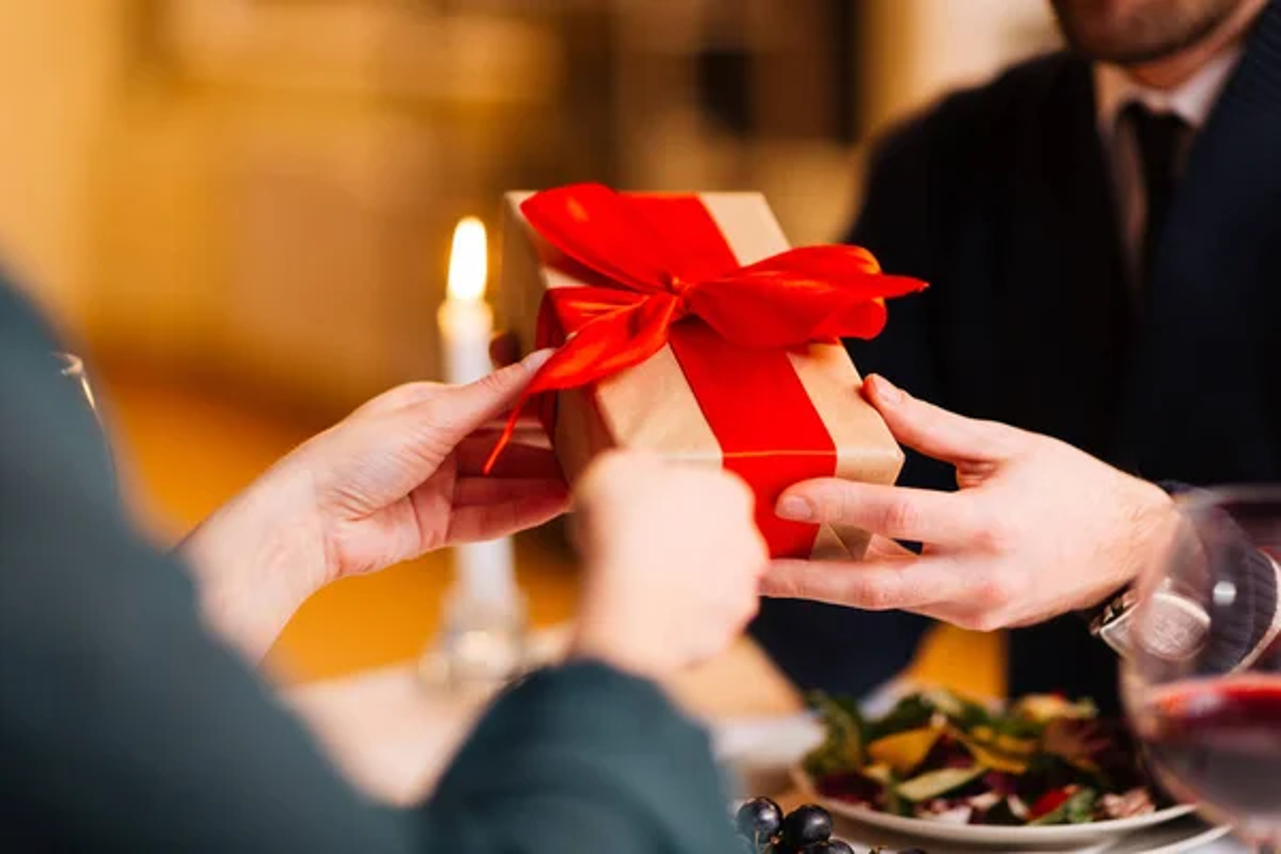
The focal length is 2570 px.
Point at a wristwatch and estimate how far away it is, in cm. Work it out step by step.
Location: (1175, 622)
Edge pixels: (1089, 628), (1279, 615)
Span in pixels = sqrt((1279 - 1089)^2 + (628 - 615)^2) = 190 px
Real span: about 7.2 cm
Distance from the camera = focal length * real span / span in pixels = 2570 * 7.2 / 190 = 97.4 cm
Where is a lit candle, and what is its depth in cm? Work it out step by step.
Location: (460, 370)
Edge pixels: (464, 220), (489, 601)
Span in pixels = sqrt((489 - 464)^2 + (601 - 220)^2) = 382 px
Real span: about 22.4 cm
Distance from the camera = focal length * real span / span in pixels = 2570 * 22.4 / 382 = 150.7 cm
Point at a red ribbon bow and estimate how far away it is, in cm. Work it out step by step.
Location: (686, 291)
Edge pixels: (549, 291), (921, 287)
Span in pixels = sqrt((921 - 549)^2 + (291 - 287)^2) = 372 px
Real span: about 15.8 cm
Distance from the camera = focal length * real span / span in pixels = 2570 * 15.8 / 372 = 109.2 cm
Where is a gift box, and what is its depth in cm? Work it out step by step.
Location: (701, 342)
Edge pixels: (504, 227), (902, 462)
Span in pixels = sqrt((902 - 504)^2 + (462 - 227)^2) = 462 px
Real span: about 19.5 cm
Distance from the camera = focal length * real span / span in pixels = 2570 * 19.5 / 462 = 108.5 cm
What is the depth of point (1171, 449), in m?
1.648
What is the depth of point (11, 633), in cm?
77.3
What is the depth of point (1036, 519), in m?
1.116
